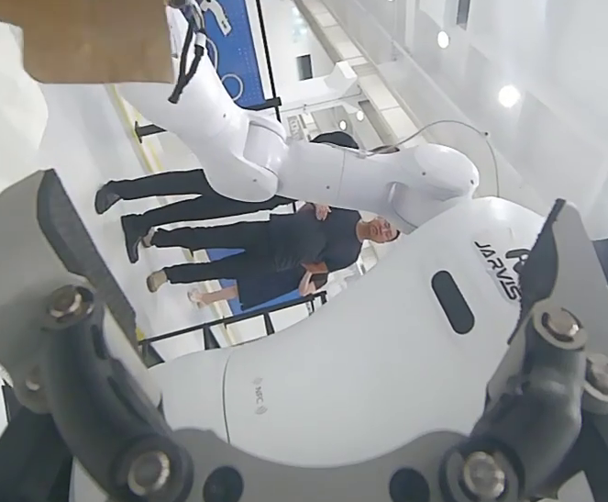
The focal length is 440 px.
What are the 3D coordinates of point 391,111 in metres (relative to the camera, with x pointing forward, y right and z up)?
(5.485, 1.131, 1.796)

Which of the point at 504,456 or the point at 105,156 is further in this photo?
the point at 105,156

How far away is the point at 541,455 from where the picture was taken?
64mm

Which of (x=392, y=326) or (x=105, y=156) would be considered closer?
(x=392, y=326)

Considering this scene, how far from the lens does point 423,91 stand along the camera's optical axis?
5.31 meters

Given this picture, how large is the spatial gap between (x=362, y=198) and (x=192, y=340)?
2.65m

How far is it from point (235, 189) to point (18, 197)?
1.732 ft

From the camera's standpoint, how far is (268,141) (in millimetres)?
588

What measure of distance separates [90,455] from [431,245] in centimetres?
45.2

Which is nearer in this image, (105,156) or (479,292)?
(479,292)

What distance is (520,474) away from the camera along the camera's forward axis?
0.06 m

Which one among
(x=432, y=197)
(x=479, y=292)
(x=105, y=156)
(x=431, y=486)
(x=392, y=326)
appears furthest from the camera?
(x=105, y=156)

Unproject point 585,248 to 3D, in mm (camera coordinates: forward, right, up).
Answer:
(100, 66, 0)

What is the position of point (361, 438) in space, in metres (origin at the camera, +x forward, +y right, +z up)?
(0.434, 0.054, -0.173)

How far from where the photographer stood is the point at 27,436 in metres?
0.08

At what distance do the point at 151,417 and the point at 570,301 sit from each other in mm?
82

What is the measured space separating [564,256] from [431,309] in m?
0.36

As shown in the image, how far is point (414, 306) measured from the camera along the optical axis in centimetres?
45.8

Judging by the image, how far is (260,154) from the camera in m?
0.59

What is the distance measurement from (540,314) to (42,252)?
0.313 ft

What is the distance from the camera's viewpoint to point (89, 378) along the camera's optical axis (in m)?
0.07

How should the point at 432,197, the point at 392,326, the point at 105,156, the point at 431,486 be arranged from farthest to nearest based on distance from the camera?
the point at 105,156
the point at 432,197
the point at 392,326
the point at 431,486

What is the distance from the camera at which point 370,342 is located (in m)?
0.47
